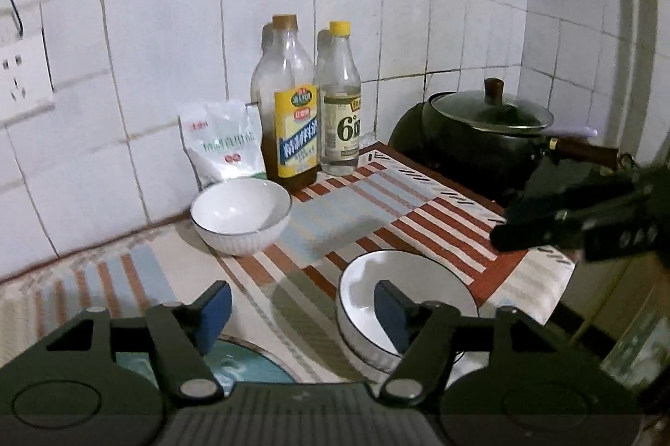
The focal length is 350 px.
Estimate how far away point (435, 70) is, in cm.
70.6
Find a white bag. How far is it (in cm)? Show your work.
Position in the image: (220, 135)
Edge pixels: (216, 102), (229, 179)
Size in the image = sqrt((229 - 216)**2 + (179 - 102)**2) = 78 px
Physical size ~ 10.9 cm
Distance from the camera = focal length * physical size / size in the image = 350 * 10.9 / 78 = 48.9 cm
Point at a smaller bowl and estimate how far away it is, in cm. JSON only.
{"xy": [239, 217], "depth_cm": 45.0}
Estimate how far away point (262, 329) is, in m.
0.33
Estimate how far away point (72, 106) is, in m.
0.35
